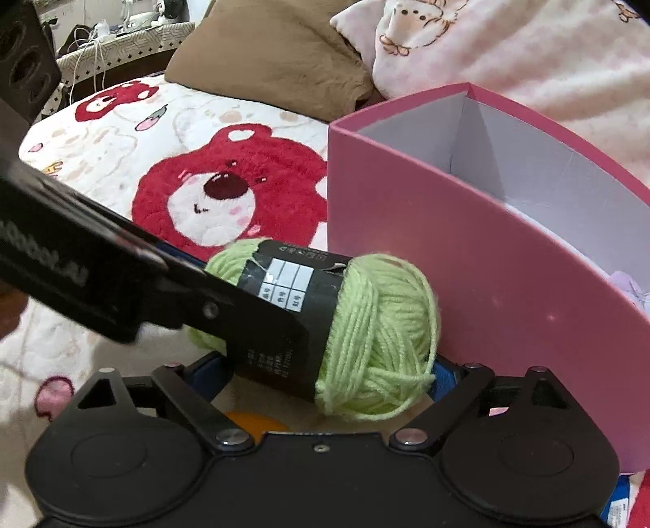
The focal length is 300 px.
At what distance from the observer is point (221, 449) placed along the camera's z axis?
0.170 feet

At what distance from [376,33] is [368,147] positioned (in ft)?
0.91

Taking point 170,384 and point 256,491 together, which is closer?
point 256,491

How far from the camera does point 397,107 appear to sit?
15.2 centimetres

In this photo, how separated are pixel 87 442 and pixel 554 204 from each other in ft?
1.09

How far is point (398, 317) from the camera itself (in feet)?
0.35

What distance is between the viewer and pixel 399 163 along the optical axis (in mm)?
110

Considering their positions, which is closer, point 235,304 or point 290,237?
point 235,304

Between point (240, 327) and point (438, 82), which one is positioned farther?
point (438, 82)

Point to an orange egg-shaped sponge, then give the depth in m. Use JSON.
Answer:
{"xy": [252, 420], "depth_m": 0.131}

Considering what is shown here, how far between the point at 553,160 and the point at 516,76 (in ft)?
0.33

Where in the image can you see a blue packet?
[619, 507]

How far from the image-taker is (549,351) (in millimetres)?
101

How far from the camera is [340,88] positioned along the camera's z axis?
0.995 feet

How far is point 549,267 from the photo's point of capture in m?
0.09

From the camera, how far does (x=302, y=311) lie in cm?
10.8

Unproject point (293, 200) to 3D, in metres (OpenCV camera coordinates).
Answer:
(-0.023, -0.064, 0.244)

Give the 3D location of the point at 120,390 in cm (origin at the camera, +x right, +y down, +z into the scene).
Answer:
(-5.6, 3.2, 6.6)

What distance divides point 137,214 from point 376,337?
0.23m
